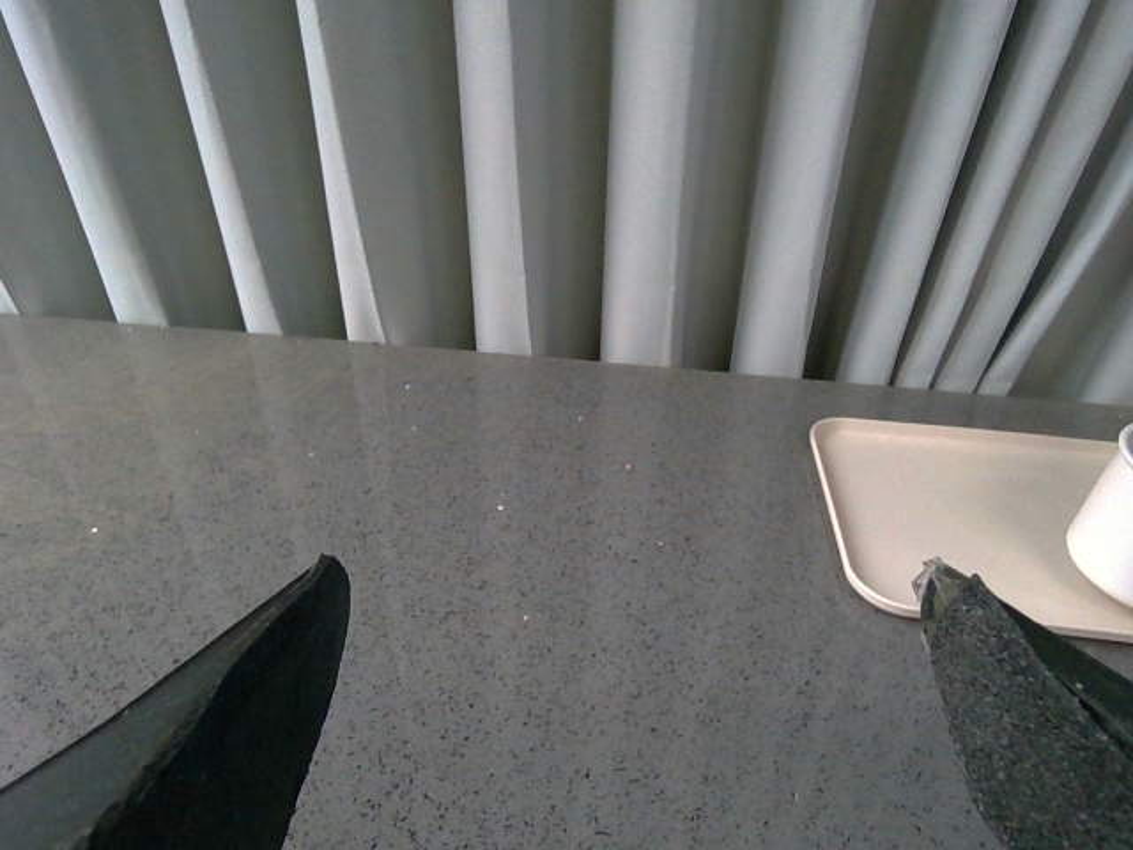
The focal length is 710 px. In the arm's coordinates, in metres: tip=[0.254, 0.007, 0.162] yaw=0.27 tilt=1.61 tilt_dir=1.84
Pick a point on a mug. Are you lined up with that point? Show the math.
Mug: at (1100, 539)
Where the gripper would land if lowered straight down: below the image
Offset right in the image ≈ 0.305 m
Offset up in the image ≈ 0.248 m
Image right, in the arm's axes = (cos(yaw), sin(yaw)) = (cos(0.27), sin(0.27)) = (0.964, 0.267)
Image up, in the arm's axes = (-sin(yaw), cos(yaw)) = (-0.267, 0.964)
Move = offset right * image right + offset up * image up = 0.305 * (0.964, 0.267) + 0.248 * (-0.267, 0.964) = (0.228, 0.321) m
New position = tip + move = (0.254, 0.007) + (0.228, 0.321) = (0.482, 0.328) m
Distance to move = sqrt(0.228^2 + 0.321^2) = 0.394 m
Lined up (within 0.02 m)? 0.394 >= 0.02, so no
